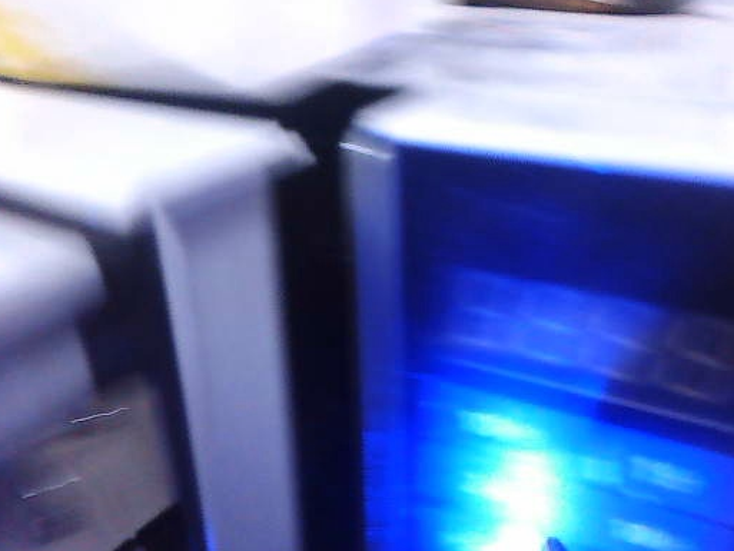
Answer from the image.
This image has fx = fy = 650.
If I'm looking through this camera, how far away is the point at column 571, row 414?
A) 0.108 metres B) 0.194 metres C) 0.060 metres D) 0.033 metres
A) 0.108 metres
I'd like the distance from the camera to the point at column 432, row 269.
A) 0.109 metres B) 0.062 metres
A) 0.109 metres
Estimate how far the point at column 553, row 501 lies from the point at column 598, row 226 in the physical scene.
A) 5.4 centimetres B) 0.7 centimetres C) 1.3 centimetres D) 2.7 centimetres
A) 5.4 centimetres
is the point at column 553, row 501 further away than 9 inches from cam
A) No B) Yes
A) No
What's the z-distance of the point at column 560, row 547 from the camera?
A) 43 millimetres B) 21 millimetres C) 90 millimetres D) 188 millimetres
C) 90 millimetres
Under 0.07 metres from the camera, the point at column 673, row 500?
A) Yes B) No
B) No
